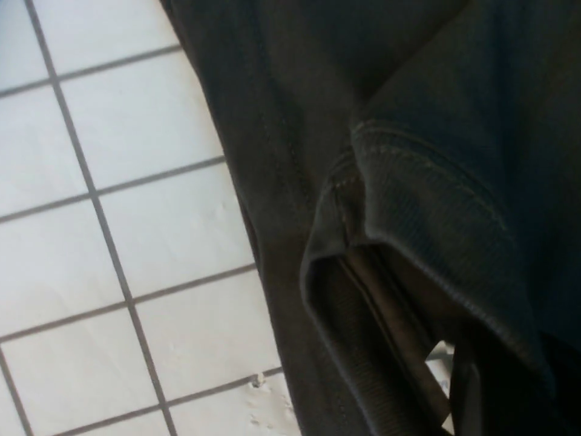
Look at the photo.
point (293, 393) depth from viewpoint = 19.0 cm
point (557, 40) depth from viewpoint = 17.7 cm
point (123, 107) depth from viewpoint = 18.4 cm
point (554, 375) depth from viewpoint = 9.4 cm
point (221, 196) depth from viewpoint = 18.9 cm
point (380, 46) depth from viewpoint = 17.6 cm
